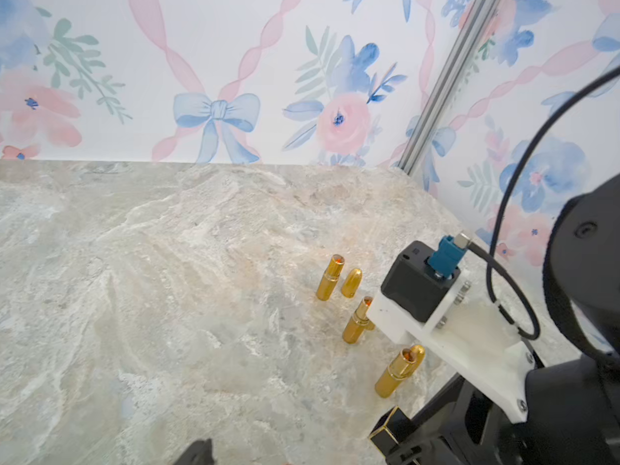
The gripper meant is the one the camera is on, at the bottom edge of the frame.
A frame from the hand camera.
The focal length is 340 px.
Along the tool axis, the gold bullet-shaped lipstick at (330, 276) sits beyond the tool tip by 29cm.
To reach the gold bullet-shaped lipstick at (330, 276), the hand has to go right.
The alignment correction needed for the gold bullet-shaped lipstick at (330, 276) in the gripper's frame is 1cm right and 11cm down.
